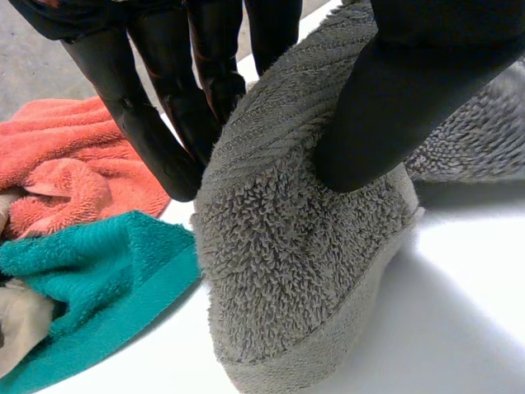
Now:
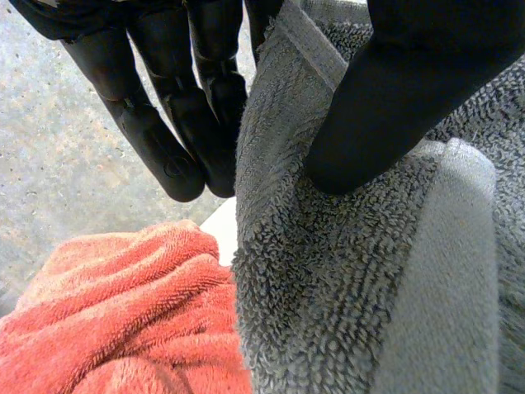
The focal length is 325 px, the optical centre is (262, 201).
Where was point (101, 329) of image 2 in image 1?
[55, 139]
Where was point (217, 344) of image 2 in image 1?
[130, 164]
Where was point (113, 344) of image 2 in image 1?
[62, 150]
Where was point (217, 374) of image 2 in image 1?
[127, 182]
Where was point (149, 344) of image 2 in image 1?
[86, 158]
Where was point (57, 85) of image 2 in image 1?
out of view
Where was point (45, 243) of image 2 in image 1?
[13, 104]
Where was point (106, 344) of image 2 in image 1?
[57, 148]
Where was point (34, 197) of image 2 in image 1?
[3, 59]
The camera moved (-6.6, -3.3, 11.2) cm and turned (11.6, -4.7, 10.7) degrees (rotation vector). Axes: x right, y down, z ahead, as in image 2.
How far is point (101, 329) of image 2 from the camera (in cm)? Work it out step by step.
In image 1: (55, 139)
Lens distortion: small
Corrected for the turn = (55, 139) rotated by (-11.6, 4.7, -10.7) degrees = (90, 241)
Parallax in y = 241 - 329 = -88 px
Pixels from centre = 241 - 201 = 40 px
Depth = (focal length × move down - pixels from centre × move ahead) / parallax = (325 × (-3.3) - 40 × 11.2) / (-88) = (-1072.5 - 448) / (-88) = -1520.5 / (-88) = 17.3 cm
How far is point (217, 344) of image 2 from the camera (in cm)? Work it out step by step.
In image 1: (130, 164)
Lens distortion: small
Corrected for the turn = (130, 164) rotated by (-11.6, 4.7, -10.7) degrees = (161, 252)
Parallax in y = 252 - 344 = -92 px
Pixels from centre = 252 - 201 = 51 px
Depth = (focal length × move down - pixels from centre × move ahead) / parallax = (325 × (-3.3) - 51 × 11.2) / (-92) = (-1072.5 - 571.2) / (-92) = -1643.7 / (-92) = 17.9 cm
